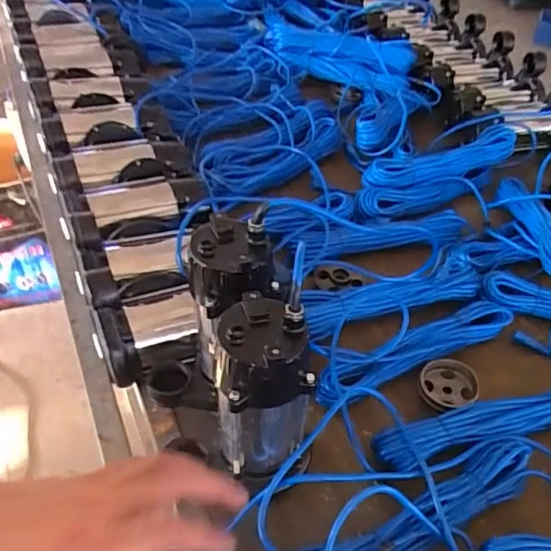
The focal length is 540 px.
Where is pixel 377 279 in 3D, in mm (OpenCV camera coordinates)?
(172, 8, 898)

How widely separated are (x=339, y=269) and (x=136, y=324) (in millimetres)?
351

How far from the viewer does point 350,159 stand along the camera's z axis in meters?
1.29

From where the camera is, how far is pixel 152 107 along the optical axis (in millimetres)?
1211

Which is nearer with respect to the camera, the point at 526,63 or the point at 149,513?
the point at 149,513

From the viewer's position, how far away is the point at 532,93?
136.7cm

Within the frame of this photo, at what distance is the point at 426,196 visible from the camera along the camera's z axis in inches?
44.62

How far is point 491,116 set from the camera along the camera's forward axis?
127.7cm

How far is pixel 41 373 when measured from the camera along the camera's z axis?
1.86m

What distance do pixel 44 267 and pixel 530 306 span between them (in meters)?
1.59

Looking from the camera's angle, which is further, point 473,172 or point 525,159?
point 525,159

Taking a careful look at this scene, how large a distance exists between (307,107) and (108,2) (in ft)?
2.02

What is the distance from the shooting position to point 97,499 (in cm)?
31.4

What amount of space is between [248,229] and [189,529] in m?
0.35

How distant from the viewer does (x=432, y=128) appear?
1393mm

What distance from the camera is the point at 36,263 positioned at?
193.2 cm

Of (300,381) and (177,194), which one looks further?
(177,194)

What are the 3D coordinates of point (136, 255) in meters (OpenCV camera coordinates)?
(-0.205, -0.023, 0.865)

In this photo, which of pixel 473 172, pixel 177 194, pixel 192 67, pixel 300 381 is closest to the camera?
pixel 300 381

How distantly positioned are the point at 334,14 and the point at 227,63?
16.18 inches

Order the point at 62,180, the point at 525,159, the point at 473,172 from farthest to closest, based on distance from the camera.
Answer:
the point at 525,159, the point at 473,172, the point at 62,180

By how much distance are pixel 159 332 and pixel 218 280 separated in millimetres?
216

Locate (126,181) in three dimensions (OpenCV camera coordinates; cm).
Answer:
(-24.9, -15.3, 100.6)
